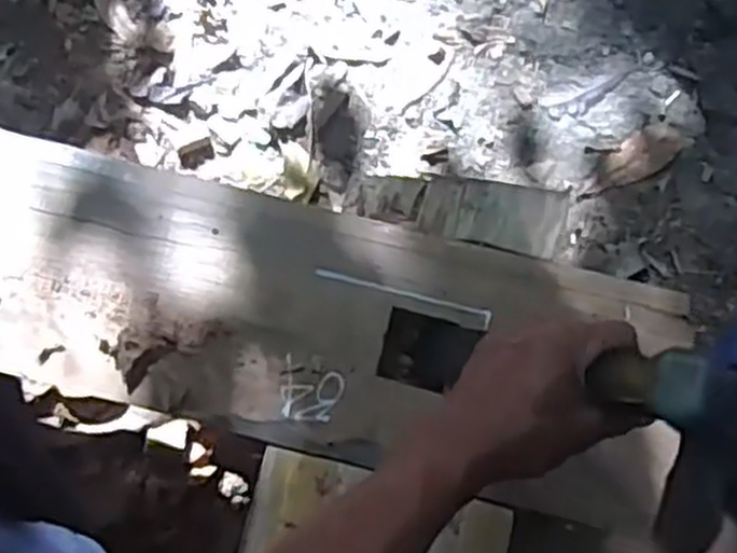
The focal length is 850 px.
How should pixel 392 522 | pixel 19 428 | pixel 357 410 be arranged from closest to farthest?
pixel 392 522
pixel 357 410
pixel 19 428

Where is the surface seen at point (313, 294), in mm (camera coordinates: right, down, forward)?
(-40, 12, 625)

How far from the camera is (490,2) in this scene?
1.10 meters

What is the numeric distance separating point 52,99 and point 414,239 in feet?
2.09

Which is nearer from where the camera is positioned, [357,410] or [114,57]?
[357,410]

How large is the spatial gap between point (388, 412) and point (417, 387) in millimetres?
26

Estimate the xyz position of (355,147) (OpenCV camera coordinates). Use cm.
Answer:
(-1.7, -16.4, 106.2)

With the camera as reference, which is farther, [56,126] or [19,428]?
[56,126]

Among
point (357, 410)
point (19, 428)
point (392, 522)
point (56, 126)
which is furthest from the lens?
point (56, 126)

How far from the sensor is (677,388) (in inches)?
16.67

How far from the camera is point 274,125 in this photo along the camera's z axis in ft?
3.48

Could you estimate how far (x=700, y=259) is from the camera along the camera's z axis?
3.379ft

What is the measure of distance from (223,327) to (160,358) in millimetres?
48

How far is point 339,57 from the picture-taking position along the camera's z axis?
1082mm

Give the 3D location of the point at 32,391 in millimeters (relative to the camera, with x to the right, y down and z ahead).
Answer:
(-368, 123, 960)

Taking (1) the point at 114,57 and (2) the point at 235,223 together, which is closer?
(2) the point at 235,223

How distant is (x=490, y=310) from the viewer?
62.1 cm

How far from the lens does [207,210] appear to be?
25.03 inches

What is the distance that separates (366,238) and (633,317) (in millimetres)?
199

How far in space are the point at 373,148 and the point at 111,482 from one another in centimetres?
48.4

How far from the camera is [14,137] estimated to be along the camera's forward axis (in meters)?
0.65

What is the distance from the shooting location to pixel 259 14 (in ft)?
3.58

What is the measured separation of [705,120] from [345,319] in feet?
2.25
